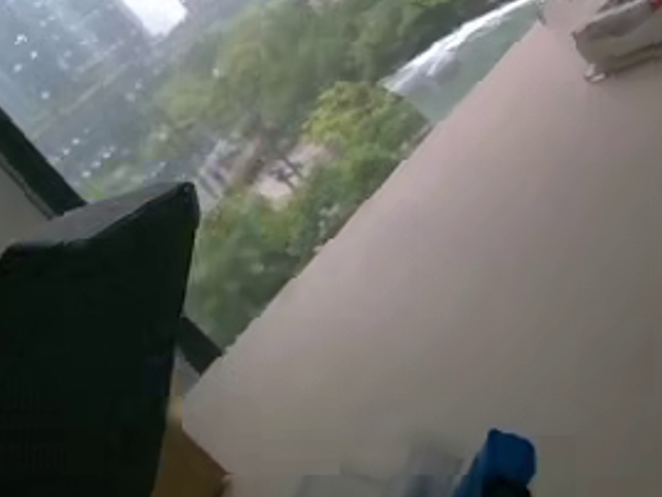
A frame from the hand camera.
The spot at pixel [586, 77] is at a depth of 24.5 inches.
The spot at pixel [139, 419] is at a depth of 3.6 inches.
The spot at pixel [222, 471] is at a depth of 19.2 inches.
